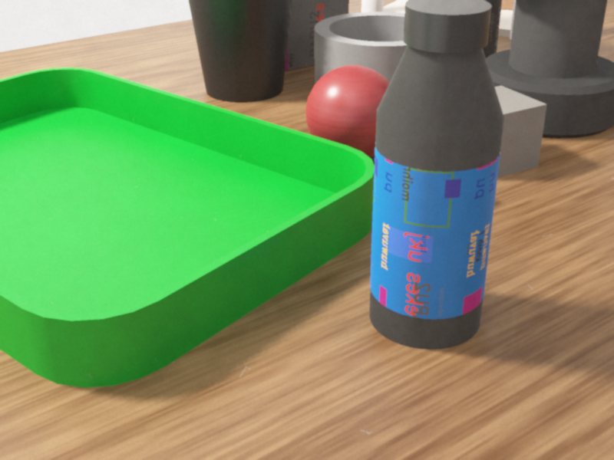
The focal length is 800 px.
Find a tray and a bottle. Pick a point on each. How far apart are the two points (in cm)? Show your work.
Tray: at (153, 219), depth ≈ 41.8 cm
Bottle: at (435, 179), depth ≈ 28.7 cm
Gap in the image plane ≈ 12.7 cm
Depth gap = 41.8 − 28.7 = 13.1 cm
Straight-line distance = √(gap in the image plane² + depth gap²) = √(12.7² + 13.1²) = 18.2 cm
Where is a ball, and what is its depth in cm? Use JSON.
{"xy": [347, 106], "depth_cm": 45.5}
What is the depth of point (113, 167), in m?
0.48
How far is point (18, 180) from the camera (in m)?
0.46
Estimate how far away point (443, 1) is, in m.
0.28
